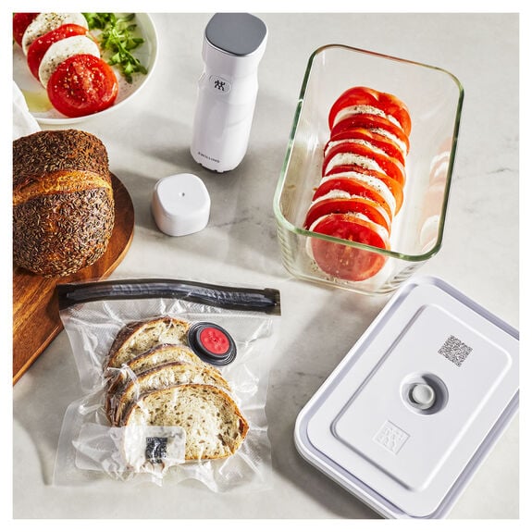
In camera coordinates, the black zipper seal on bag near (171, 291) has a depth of 100.6 cm.
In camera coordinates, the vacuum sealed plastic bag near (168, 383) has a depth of 93.8 cm.
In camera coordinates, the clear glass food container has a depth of 111.2 cm.
